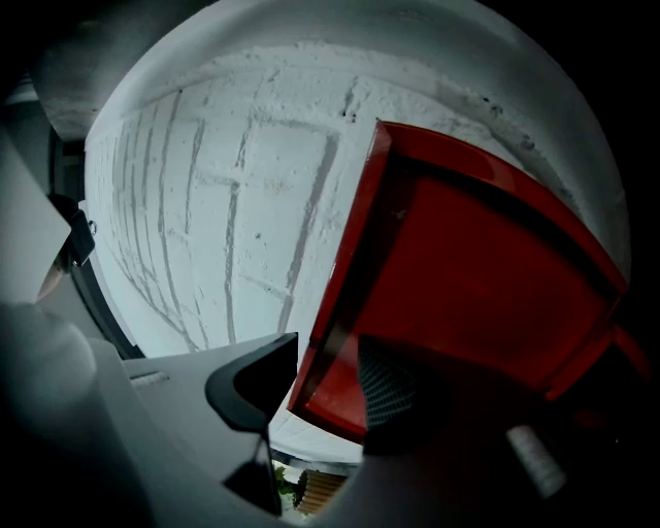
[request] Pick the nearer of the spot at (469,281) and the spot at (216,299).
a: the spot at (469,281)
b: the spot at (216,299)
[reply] a: the spot at (469,281)
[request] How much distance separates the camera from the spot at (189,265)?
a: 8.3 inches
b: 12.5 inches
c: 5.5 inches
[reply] c: 5.5 inches
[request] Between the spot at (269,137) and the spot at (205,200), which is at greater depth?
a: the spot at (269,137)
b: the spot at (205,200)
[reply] b: the spot at (205,200)
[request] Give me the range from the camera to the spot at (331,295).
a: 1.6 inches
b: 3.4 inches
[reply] b: 3.4 inches
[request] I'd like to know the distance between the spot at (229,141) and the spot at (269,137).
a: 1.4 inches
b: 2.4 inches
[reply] a: 1.4 inches
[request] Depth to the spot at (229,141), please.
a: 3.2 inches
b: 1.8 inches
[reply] a: 3.2 inches
